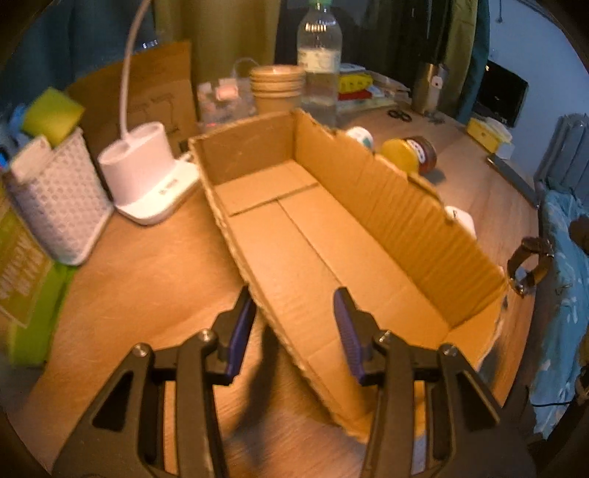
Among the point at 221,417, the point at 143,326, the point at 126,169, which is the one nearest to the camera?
the point at 221,417

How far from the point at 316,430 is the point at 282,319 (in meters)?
0.080

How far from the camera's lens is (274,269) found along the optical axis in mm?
170

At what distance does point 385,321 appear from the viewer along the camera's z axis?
139mm

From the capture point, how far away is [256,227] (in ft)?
0.641

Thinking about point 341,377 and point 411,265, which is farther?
point 411,265

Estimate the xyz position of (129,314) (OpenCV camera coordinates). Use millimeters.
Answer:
(-133, 63, 140)

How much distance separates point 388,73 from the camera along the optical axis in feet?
2.835

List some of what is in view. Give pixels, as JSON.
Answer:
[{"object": "white mesh basket", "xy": [63, 210]}, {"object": "water bottle", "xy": [319, 63]}]

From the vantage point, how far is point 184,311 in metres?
0.148

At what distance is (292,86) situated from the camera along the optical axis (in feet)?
0.762

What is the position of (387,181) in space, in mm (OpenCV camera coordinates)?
(72, -43, 159)

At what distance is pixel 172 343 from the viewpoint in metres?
0.131

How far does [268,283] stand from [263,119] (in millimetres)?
157

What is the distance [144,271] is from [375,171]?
0.213 meters

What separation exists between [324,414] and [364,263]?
0.383 ft

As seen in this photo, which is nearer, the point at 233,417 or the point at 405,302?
the point at 233,417

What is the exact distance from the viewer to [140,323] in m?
0.137
